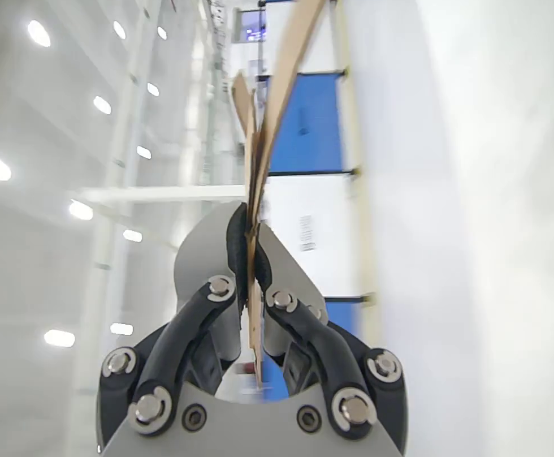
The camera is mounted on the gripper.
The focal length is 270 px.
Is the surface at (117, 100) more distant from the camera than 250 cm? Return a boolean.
True

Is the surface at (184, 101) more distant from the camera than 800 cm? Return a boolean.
False

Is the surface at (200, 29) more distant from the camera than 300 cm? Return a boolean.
True

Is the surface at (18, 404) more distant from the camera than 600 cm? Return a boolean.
False

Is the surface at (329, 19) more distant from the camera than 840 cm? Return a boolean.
False

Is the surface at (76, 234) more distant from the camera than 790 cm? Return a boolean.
False

